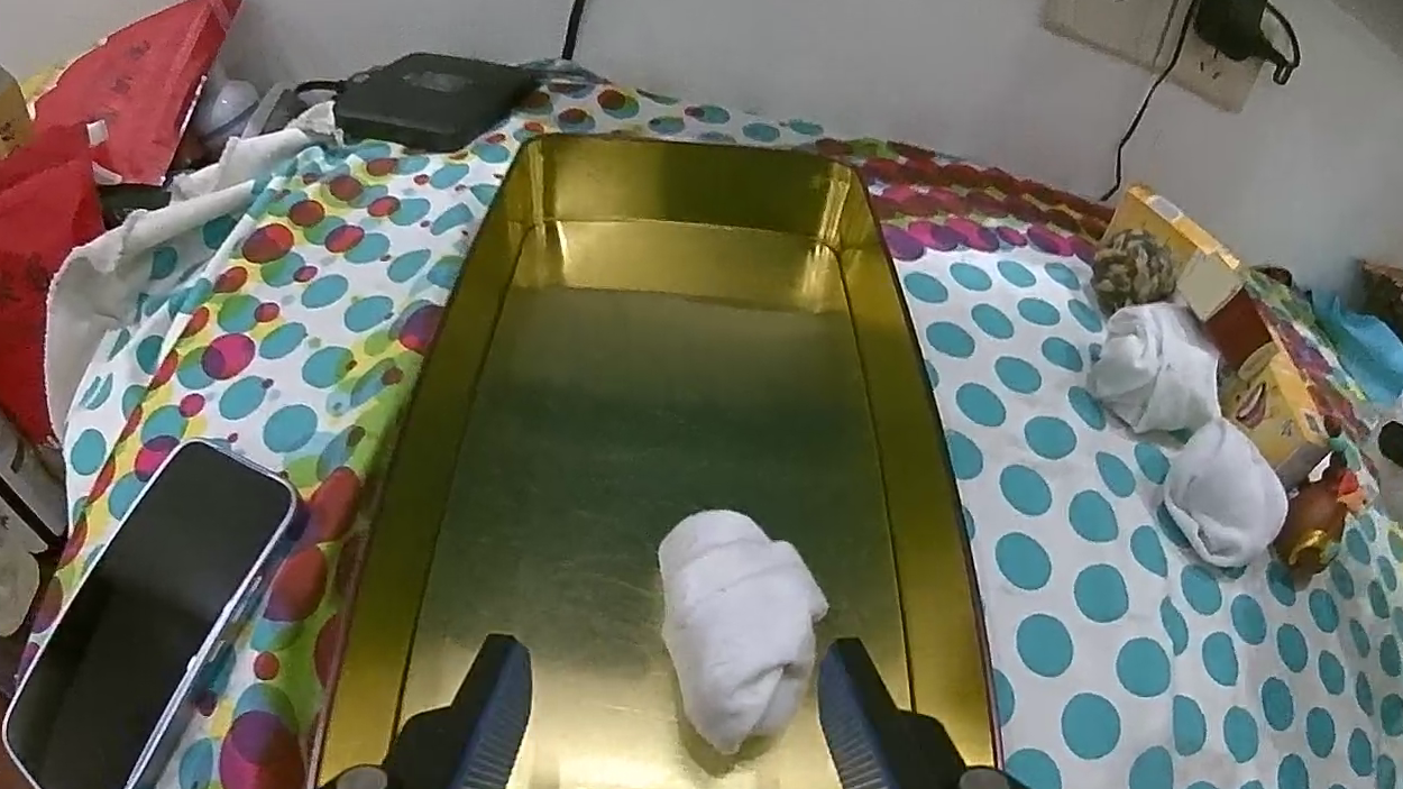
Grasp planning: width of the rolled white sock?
43mm.

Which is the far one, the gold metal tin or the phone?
The gold metal tin.

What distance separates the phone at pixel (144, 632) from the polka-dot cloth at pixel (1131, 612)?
364mm.

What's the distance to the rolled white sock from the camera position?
160mm.

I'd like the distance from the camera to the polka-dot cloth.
221mm.

